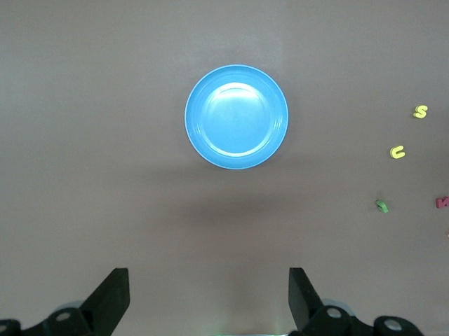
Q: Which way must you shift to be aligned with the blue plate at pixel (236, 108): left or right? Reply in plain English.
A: From the hand's current position, the blue plate at pixel (236, 108) is to the right.
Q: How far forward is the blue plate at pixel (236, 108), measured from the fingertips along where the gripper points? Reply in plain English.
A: The axial distance from the jaws to the blue plate at pixel (236, 108) is 38.2 centimeters.
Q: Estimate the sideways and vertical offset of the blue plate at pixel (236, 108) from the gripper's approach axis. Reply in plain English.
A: In gripper coordinates, pointing the fingers straight at the blue plate at pixel (236, 108) calls for a shift of 2.8 centimeters right and 15.2 centimeters up.
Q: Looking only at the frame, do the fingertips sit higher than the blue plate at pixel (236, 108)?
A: No.
